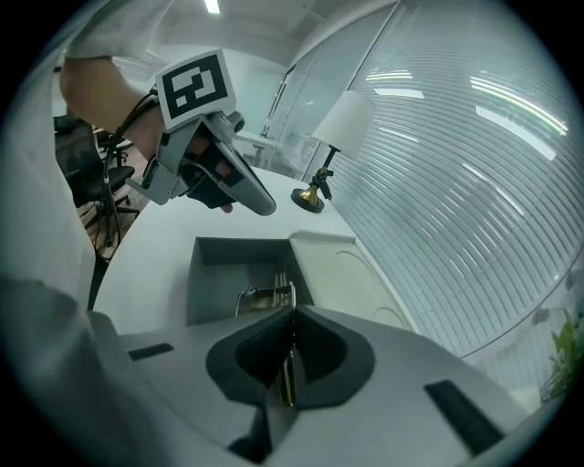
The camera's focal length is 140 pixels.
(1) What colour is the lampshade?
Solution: White
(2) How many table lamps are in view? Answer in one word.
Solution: One
(3) between the container at (214, 275) and point (200, 215) which is further from camera
Solution: point (200, 215)
(4) Point (321, 130) or point (370, 287): which one is farther away from the camera?
Solution: point (321, 130)
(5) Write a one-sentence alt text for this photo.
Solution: A wrist-level view of a gripper reaching into an open box of utensils on a white table, with another hand-held gripper nearby.
(6) Who's closer to the camera, point (229, 225) or point (318, 295)?
Solution: point (318, 295)
